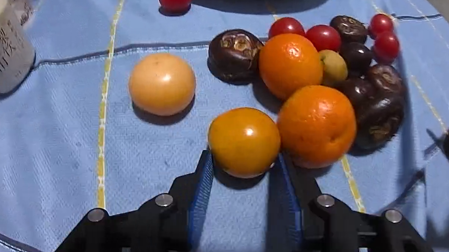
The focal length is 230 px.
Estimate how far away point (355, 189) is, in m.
0.130
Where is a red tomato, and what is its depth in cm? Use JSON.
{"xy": [285, 25], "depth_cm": 17.0}
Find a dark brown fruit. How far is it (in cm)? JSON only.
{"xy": [233, 50], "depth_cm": 15.4}
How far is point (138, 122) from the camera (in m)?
0.140
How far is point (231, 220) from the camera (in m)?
0.115
